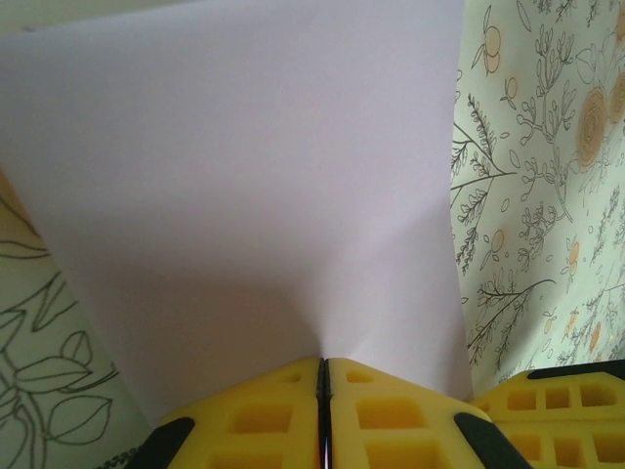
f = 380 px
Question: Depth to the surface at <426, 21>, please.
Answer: about 95 millimeters

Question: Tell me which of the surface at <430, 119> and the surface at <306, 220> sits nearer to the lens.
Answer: the surface at <306, 220>

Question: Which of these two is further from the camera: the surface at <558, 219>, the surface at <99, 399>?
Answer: the surface at <558, 219>

